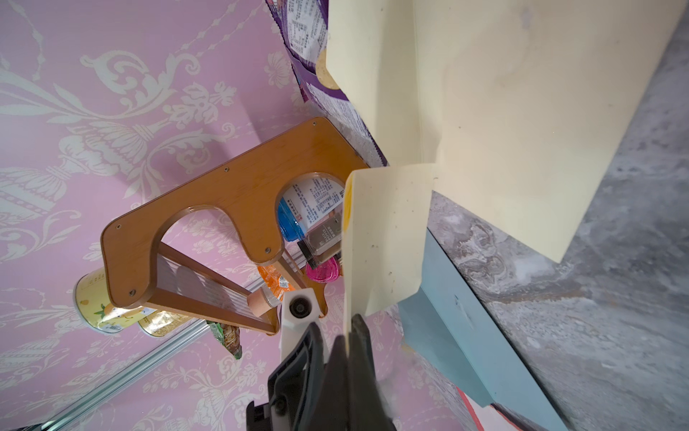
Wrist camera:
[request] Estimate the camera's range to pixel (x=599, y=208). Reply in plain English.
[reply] Somewhere near 11.3 centimeters.
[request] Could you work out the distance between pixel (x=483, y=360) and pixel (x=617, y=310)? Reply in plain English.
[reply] roughly 21.3 centimeters
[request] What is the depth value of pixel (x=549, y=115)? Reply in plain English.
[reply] Somewhere near 11.1 centimeters.
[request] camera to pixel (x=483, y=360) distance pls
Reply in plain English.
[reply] Approximately 30.2 centimeters.
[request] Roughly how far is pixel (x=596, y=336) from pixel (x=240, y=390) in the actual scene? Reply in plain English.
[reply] It's about 83.9 centimeters.
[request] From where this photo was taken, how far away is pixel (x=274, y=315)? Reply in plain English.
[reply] Estimated at 67.9 centimeters.
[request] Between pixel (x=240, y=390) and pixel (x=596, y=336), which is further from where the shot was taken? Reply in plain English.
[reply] Pixel (x=240, y=390) is further.
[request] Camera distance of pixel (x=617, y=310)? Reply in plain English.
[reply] Approximately 13.1 centimeters.
